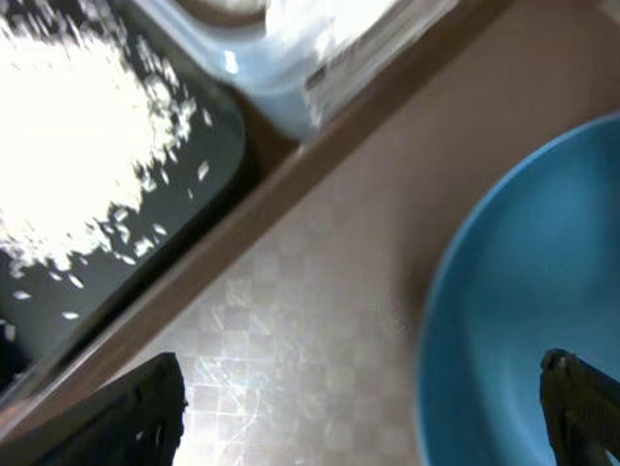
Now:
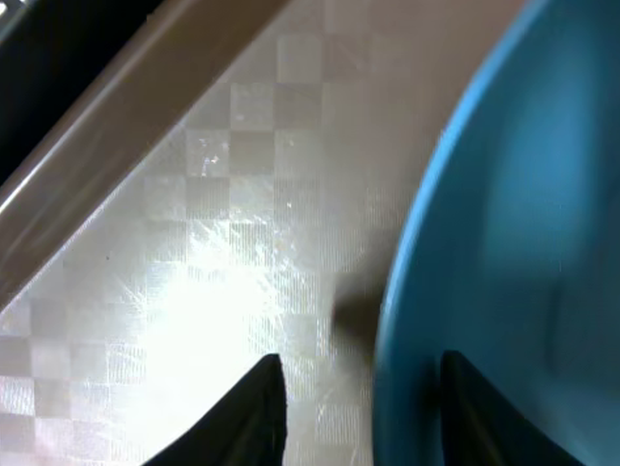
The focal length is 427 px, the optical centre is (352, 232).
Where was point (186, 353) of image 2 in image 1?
[244, 389]
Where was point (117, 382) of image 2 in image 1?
[197, 409]
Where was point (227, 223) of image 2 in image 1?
[274, 307]
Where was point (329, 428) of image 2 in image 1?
[332, 437]
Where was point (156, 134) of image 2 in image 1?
[236, 255]
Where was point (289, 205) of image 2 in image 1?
[311, 297]
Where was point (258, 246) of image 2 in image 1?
[292, 321]
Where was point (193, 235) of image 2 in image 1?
[253, 314]
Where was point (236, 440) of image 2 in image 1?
on the gripper
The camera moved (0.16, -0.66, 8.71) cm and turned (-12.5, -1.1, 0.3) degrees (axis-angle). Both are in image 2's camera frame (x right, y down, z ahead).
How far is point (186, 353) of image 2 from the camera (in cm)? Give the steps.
Same point in image 1: (244, 389)
Lens distortion: small
Corrected for the turn = (244, 389) rotated by (12.5, 1.1, -0.3) degrees = (259, 290)
Parallax in x = 259 - 186 = 73 px
Pixels from centre = 259 - 352 = -93 px
Depth = (focal length · move right - pixels from centre · move ahead) / parallax = (427 · 0.16 - (-93) · 8.71) / 73 = (68.32 - (-810.03)) / 73 = 878.35 / 73 = 12.0 cm
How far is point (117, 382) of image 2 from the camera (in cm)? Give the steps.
Same point in image 1: (197, 409)
Lens distortion: small
Corrected for the turn = (197, 409) rotated by (12.5, 1.1, -0.3) degrees = (216, 307)
Parallax in x = 216 - 117 = 99 px
Pixels from centre = 216 - 352 = -136 px
Depth = (focal length · move right - pixels from centre · move ahead) / parallax = (427 · 0.16 - (-136) · 8.71) / 99 = (68.32 - (-1184.56)) / 99 = 1252.88 / 99 = 12.7 cm
